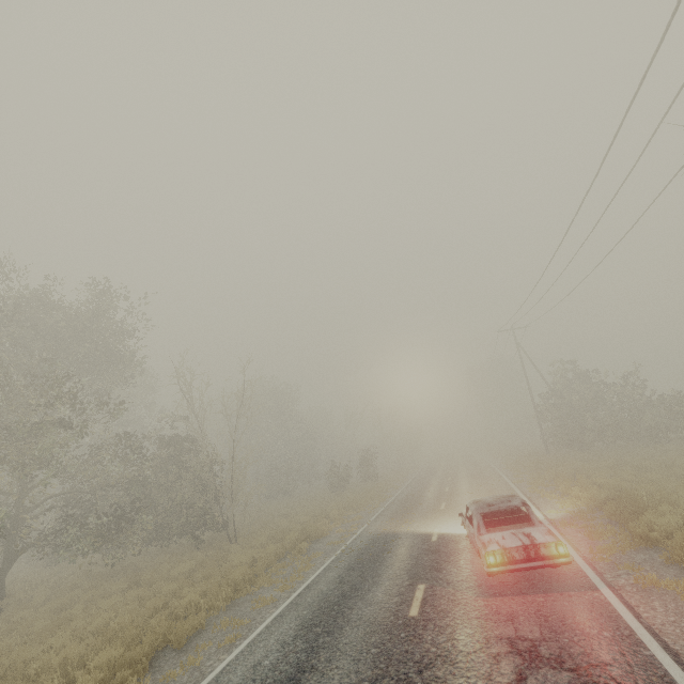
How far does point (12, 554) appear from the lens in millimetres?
14875

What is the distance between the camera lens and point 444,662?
5270mm

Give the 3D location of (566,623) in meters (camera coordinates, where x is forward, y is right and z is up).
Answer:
(5.73, 3.77, -4.72)

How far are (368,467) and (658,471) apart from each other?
2292cm

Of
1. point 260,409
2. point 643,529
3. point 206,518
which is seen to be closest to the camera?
point 643,529

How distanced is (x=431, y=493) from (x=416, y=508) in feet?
13.3

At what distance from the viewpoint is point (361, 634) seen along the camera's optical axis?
257 inches

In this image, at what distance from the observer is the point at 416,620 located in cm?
662

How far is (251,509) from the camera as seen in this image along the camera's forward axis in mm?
31062

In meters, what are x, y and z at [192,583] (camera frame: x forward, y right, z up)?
(12.20, -5.32, -8.60)

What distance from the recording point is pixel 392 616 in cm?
697

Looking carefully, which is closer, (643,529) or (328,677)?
(328,677)

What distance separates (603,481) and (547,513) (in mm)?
3995

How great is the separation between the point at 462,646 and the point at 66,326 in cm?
2025

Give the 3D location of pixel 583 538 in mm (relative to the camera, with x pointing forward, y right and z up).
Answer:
(9852, 6942, -5649)

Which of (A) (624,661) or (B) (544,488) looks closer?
(A) (624,661)

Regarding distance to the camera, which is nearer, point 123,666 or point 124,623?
point 123,666

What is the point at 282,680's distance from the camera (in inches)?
223

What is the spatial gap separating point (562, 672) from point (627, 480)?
13.8 m

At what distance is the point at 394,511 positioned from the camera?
17.9 meters

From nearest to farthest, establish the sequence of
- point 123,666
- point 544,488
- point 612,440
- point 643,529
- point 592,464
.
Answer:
point 123,666 < point 643,529 < point 544,488 < point 592,464 < point 612,440

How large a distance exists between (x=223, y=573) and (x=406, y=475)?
27.7 metres

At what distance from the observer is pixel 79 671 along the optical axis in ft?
23.9
